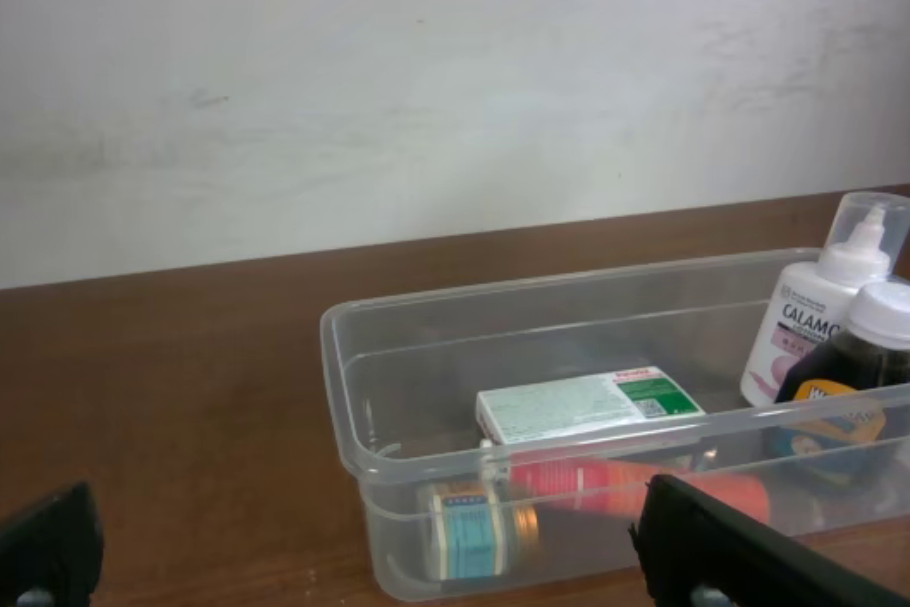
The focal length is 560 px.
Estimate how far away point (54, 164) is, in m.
0.537
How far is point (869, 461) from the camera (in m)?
0.262
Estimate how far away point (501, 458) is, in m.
0.216
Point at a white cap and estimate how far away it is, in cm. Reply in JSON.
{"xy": [886, 306], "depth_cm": 25.4}
